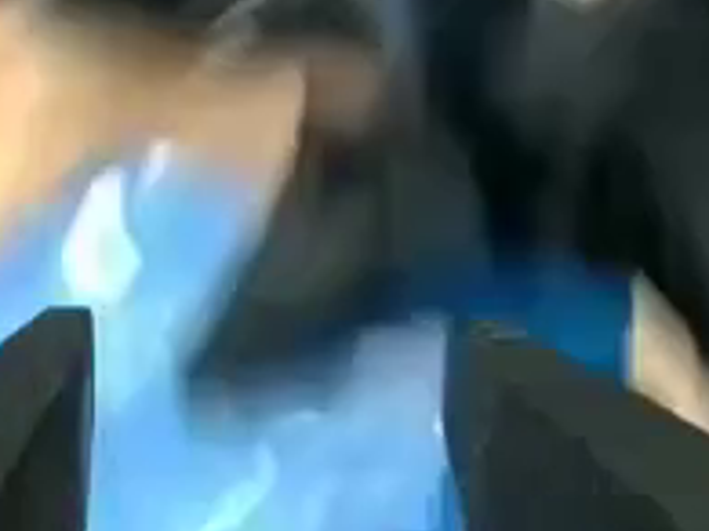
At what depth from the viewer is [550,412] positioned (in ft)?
0.290

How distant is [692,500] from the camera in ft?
0.248

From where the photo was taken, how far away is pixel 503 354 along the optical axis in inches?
3.93

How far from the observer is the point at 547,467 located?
89mm

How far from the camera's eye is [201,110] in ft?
2.006

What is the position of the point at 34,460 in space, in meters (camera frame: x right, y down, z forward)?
(-0.021, 0.013, 0.075)

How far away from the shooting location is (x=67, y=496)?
8.7 cm

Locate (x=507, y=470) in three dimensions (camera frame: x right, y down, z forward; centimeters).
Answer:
(1.2, 1.6, 9.6)

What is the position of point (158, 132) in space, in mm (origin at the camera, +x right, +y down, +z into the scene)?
(-101, -68, 592)

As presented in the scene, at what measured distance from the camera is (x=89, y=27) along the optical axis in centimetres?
62.9

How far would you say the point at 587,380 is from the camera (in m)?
0.095

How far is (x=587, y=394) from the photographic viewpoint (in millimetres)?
92
